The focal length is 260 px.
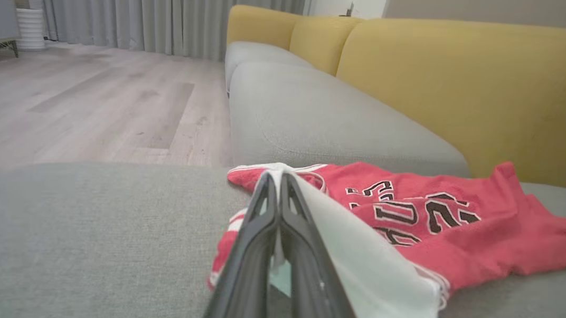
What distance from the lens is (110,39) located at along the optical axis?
9.686 ft

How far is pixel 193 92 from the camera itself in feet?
6.285

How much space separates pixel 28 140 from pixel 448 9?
189.0 centimetres

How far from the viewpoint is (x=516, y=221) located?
0.890 ft

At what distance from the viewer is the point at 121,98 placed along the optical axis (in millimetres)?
1535

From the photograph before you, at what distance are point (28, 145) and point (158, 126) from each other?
19.98 inches

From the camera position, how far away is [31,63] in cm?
189.1

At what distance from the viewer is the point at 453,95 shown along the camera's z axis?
30.18 inches

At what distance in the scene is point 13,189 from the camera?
0.246m

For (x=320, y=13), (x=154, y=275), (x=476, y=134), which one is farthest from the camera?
(x=320, y=13)

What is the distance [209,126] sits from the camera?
139.0cm

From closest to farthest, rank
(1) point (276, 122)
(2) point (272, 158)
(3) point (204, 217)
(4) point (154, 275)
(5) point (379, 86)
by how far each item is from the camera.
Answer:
(4) point (154, 275) → (3) point (204, 217) → (2) point (272, 158) → (1) point (276, 122) → (5) point (379, 86)

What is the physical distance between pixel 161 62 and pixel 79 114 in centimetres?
162.3

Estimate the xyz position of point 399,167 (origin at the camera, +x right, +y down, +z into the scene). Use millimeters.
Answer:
(256, 19, 570)

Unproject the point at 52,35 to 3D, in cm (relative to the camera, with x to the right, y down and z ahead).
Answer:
(-263.3, -141.7, 278.5)

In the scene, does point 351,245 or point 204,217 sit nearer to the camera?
point 351,245

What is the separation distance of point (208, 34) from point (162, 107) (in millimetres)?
2075

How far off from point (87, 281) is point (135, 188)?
120 mm

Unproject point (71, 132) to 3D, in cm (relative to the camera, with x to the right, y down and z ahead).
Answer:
(-91.7, -11.5, 107.4)

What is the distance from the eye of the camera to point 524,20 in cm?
86.6

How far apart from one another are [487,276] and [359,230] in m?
0.155

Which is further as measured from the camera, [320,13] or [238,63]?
[320,13]

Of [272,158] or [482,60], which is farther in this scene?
[482,60]
